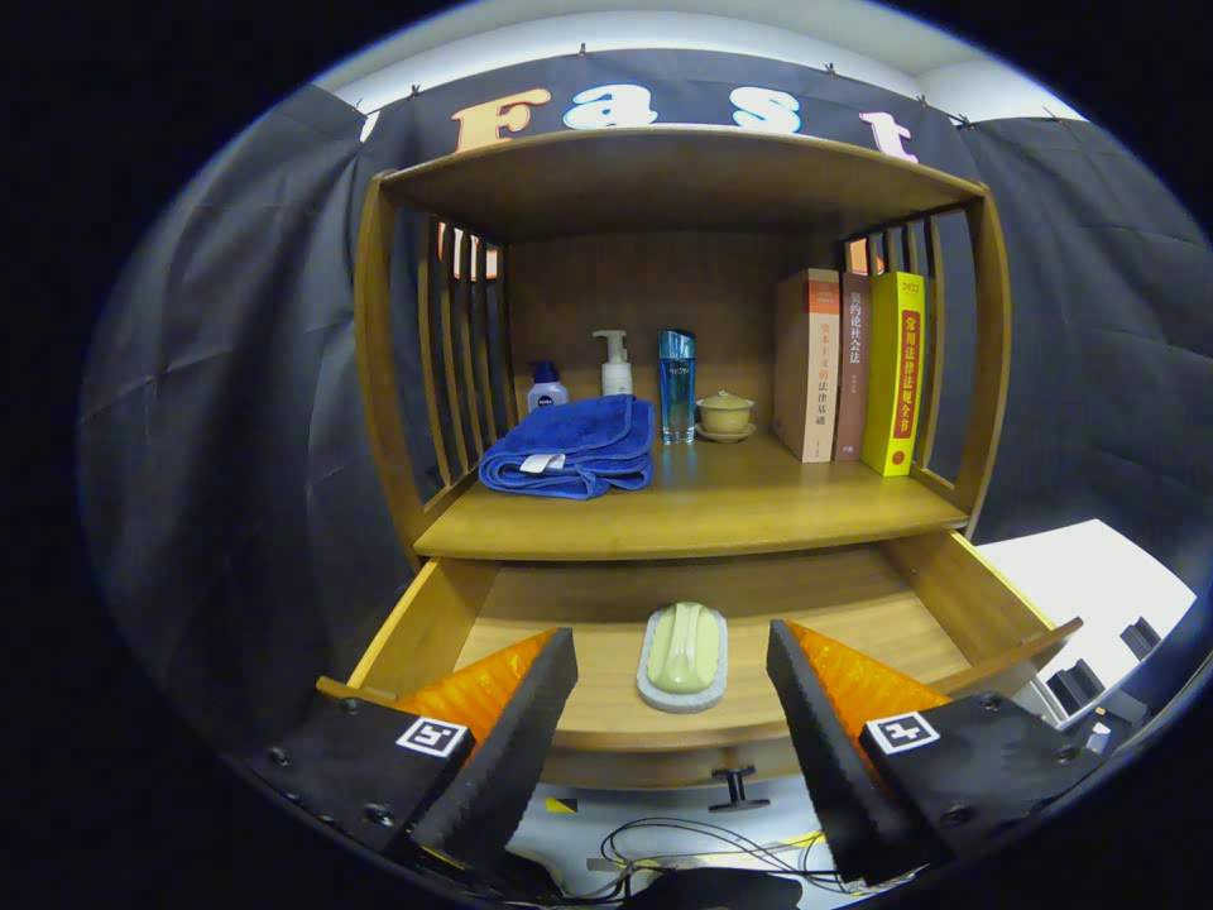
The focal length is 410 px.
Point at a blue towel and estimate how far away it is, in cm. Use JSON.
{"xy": [598, 431], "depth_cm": 45.0}
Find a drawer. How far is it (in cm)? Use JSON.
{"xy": [906, 595], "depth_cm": 41.2}
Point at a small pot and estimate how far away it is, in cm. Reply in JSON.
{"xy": [727, 408], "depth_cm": 57.4}
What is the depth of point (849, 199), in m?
0.338
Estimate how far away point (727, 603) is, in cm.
43.2
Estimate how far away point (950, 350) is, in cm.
81.9
